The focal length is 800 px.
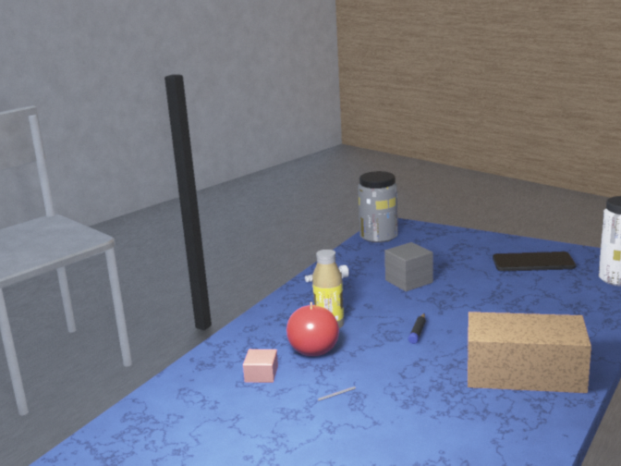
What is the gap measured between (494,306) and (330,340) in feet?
1.04

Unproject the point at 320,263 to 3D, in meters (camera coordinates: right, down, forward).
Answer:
(0.015, 0.049, 1.276)

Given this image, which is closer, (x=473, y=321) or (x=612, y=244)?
(x=473, y=321)

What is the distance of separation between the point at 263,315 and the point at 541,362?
0.48 metres

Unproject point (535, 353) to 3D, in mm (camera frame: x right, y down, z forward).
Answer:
(304, 163, 1085)

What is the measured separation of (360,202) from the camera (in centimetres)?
162.4

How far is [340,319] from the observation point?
1.30 m

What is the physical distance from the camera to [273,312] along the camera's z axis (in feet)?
4.51

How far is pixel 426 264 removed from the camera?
1426 mm

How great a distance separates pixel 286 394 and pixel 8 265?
1571 mm

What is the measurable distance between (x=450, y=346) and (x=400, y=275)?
0.22m

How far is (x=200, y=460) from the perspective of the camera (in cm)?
100.5

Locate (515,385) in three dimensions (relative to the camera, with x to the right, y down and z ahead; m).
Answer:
(0.282, 0.210, 1.108)

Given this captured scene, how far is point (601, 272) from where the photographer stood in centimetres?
140.7

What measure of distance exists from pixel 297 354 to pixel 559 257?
0.57 meters

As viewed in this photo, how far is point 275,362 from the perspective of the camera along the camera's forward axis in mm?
1184

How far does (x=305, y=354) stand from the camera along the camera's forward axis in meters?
1.21

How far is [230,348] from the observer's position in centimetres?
126.8

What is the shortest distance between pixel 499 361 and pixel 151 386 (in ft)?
1.64
